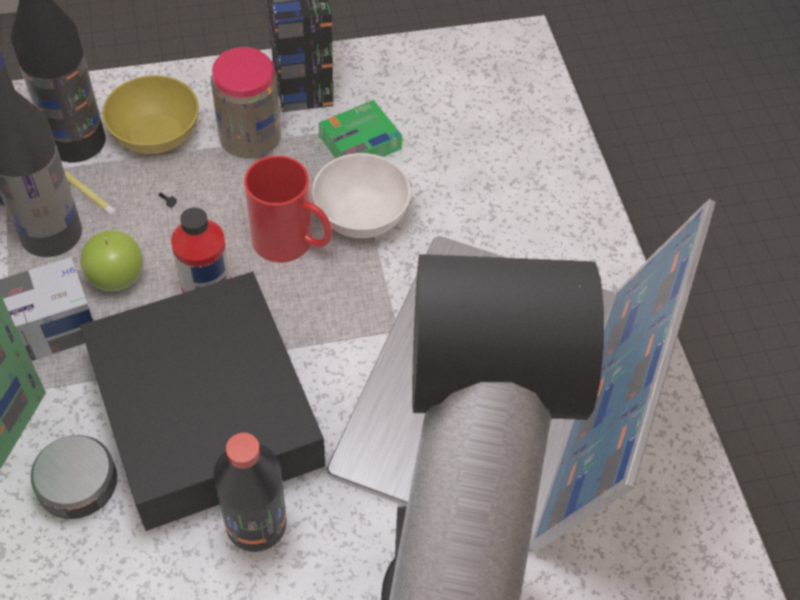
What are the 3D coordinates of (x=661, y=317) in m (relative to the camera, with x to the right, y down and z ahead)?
(0.262, 0.018, 1.122)

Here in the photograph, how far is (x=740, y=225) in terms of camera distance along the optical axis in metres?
2.21

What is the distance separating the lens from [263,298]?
1258 millimetres

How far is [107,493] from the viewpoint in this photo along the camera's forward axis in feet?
3.85

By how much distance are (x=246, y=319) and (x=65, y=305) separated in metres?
0.20

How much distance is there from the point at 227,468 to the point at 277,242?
1.187 ft

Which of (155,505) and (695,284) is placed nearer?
(155,505)

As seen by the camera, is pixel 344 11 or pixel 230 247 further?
pixel 344 11

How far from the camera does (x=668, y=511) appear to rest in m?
1.20

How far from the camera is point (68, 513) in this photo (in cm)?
115.8

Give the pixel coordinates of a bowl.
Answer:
(151,113)

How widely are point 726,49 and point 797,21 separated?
204 millimetres

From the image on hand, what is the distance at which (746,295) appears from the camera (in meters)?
2.12

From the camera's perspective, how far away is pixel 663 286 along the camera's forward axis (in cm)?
116.8

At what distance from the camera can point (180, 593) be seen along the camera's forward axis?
1.14 metres

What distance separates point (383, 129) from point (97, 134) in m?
0.37

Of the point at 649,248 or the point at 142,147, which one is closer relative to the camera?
the point at 142,147

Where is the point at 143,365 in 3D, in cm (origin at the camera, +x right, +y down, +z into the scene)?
(-27.6, 7.0, 120.4)
